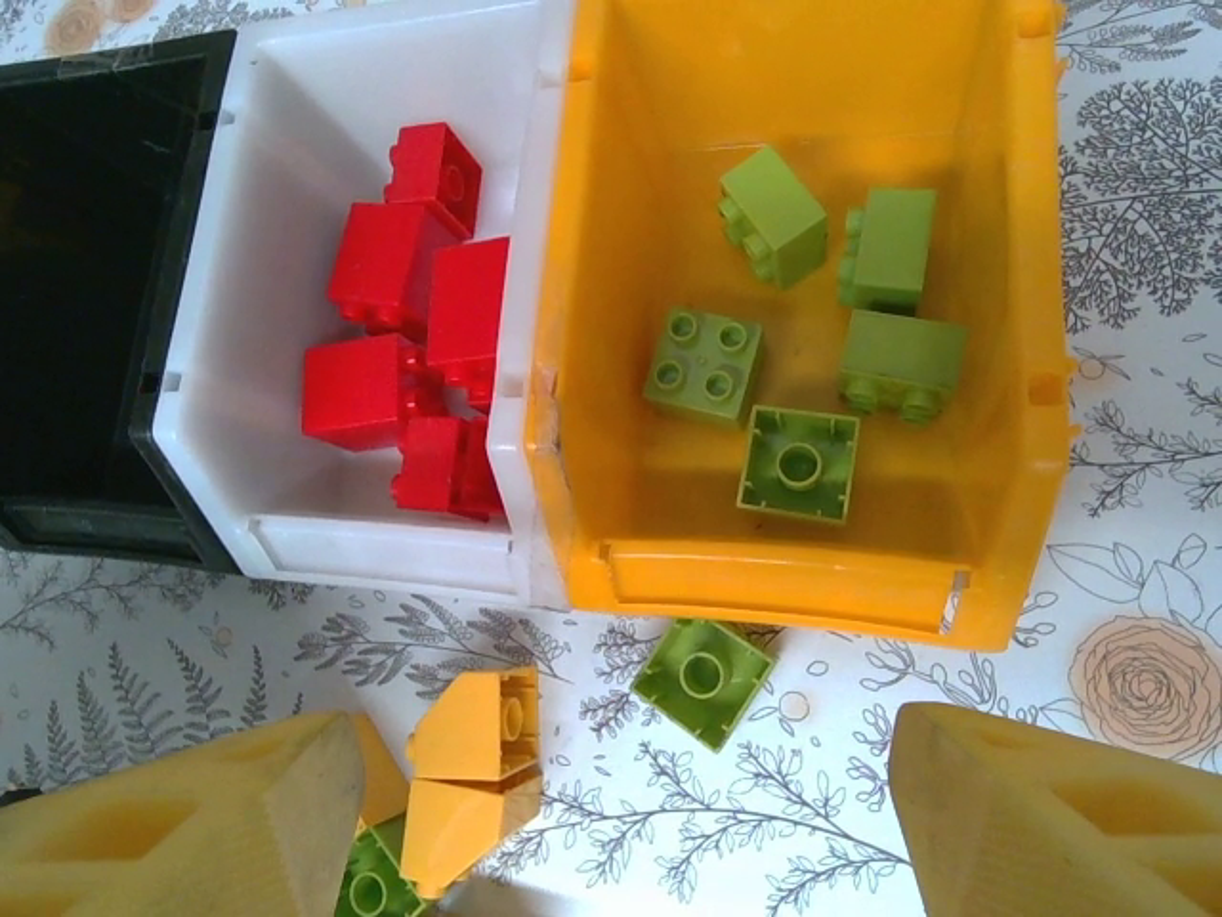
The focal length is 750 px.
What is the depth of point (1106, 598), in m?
0.212
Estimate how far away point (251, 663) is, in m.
0.287
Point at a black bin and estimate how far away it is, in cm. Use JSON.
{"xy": [96, 287], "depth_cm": 31.5}
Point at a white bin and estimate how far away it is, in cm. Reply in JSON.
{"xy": [268, 153], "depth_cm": 24.6}
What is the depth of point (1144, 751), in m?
0.202
